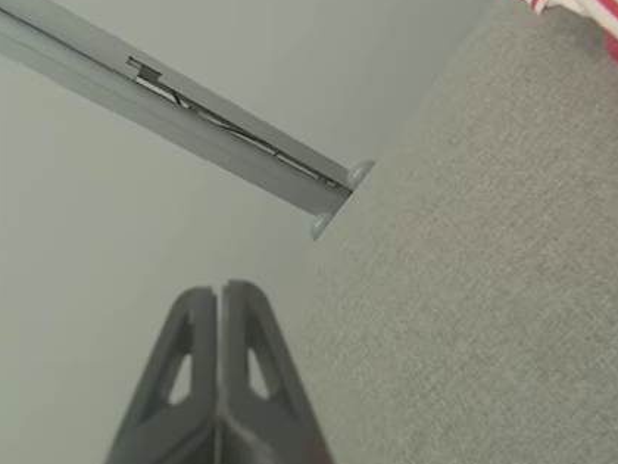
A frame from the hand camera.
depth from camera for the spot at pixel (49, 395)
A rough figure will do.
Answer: The spot at pixel (49, 395) has a depth from the camera of 89 cm.
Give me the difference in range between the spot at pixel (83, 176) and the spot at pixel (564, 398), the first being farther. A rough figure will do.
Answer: Depth-wise, the spot at pixel (83, 176) exceeds the spot at pixel (564, 398) by 53 cm.
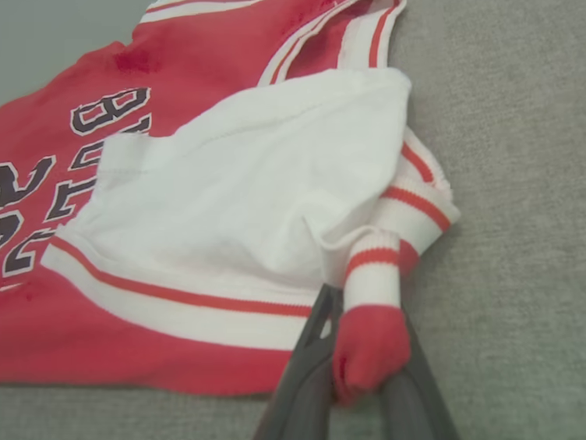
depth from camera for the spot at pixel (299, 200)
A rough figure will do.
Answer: The spot at pixel (299, 200) has a depth from the camera of 11 cm.
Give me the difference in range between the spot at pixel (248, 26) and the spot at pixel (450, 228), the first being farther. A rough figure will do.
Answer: Depth-wise, the spot at pixel (248, 26) exceeds the spot at pixel (450, 228) by 11 cm.
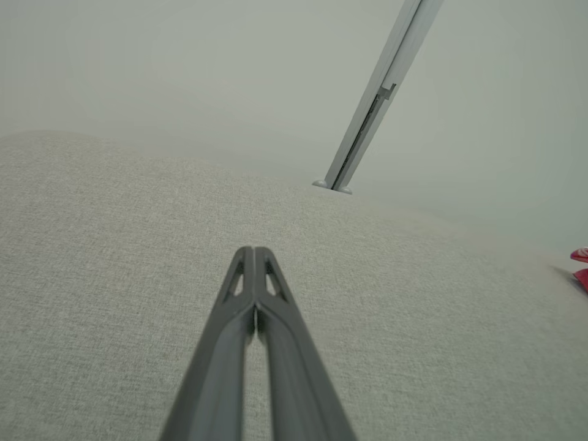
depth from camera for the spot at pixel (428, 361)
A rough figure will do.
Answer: The spot at pixel (428, 361) has a depth from the camera of 24 cm.
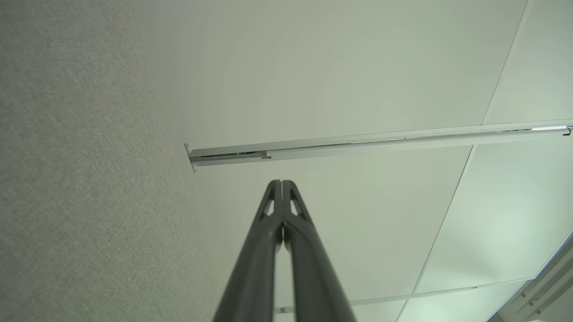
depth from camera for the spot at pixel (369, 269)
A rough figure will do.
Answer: The spot at pixel (369, 269) has a depth from the camera of 112 cm.
